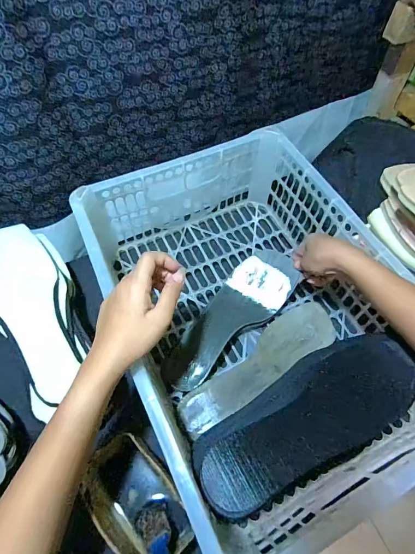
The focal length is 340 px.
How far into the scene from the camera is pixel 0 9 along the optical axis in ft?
1.289

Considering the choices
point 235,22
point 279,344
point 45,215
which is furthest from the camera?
point 45,215

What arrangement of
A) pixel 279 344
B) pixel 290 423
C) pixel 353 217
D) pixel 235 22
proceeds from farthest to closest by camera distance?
pixel 235 22 > pixel 279 344 > pixel 353 217 > pixel 290 423

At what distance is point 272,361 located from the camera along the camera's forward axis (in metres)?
0.454

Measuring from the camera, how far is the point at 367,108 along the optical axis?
797mm

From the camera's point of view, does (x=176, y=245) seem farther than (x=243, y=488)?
Yes

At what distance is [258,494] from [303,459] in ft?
0.162

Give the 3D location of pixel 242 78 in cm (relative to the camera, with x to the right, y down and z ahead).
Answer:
(6.7, -38.1, 64.5)

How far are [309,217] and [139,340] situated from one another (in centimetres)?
32.3

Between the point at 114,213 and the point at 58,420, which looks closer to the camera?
the point at 58,420

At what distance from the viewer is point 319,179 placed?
452 mm

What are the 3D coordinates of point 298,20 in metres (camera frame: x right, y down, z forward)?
(0.166, -0.468, 0.615)

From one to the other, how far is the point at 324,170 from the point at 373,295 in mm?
480

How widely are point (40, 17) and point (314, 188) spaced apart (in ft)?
1.361

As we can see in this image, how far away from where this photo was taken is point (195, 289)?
51.9 centimetres

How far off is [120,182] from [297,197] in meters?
0.259

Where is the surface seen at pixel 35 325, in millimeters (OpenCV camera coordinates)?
(-257, 73, 502)

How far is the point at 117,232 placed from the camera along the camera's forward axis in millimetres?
521

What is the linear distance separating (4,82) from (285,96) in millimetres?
546

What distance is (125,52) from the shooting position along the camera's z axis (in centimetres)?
51.2

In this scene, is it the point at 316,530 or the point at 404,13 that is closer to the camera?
the point at 316,530

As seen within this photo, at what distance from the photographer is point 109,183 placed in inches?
17.33

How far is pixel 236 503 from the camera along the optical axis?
27.9cm
